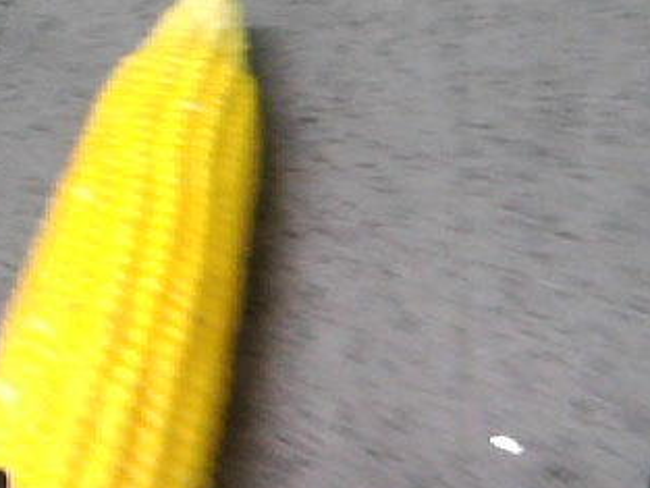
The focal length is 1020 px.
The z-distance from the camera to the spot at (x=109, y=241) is 0.22 metres.
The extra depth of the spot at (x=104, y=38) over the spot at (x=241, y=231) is 0.07 metres.
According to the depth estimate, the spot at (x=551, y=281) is 0.26 metres from the camera.
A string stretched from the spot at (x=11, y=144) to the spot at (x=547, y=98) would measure 0.15 metres.
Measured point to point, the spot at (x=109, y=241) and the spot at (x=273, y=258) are 0.06 metres apart.
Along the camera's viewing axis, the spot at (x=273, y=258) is 0.27 metres out.
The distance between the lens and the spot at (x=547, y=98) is 0.28 metres.
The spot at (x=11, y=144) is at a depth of 0.30 metres.
